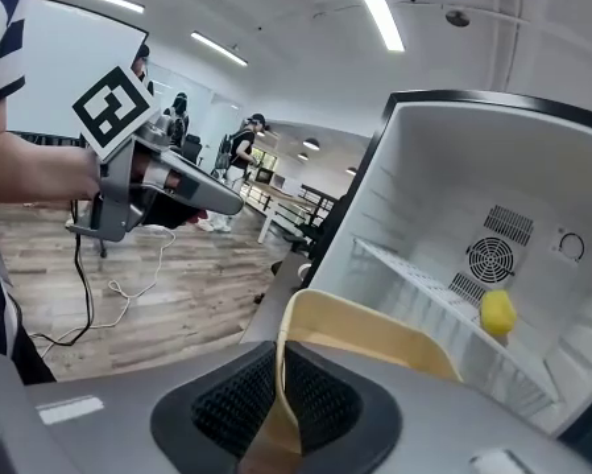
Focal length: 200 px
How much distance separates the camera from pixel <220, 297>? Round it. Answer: 151 cm, roughly.
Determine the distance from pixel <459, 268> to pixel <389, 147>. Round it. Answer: Best guess: 27 cm.
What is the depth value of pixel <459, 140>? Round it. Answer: Pixel <459, 140> sits about 26 cm away.
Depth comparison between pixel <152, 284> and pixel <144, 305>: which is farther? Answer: Pixel <152, 284> sits farther back.
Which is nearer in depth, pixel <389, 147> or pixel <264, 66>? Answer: Pixel <389, 147> is closer to the camera.
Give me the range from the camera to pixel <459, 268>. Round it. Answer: Its depth is about 33 cm.
